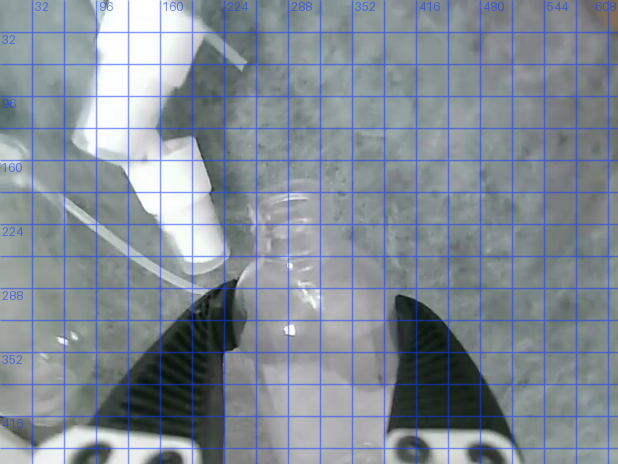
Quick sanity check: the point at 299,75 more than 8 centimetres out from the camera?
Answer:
yes
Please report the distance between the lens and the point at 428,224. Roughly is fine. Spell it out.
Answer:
sixteen centimetres
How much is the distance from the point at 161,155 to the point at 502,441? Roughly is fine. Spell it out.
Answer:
twelve centimetres
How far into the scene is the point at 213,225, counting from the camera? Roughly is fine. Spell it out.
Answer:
fifteen centimetres
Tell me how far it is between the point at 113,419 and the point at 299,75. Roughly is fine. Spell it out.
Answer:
eleven centimetres
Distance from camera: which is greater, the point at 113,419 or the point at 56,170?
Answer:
the point at 56,170
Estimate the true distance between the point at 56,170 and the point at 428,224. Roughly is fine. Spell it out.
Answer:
thirteen centimetres
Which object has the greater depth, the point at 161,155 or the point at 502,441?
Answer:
the point at 161,155
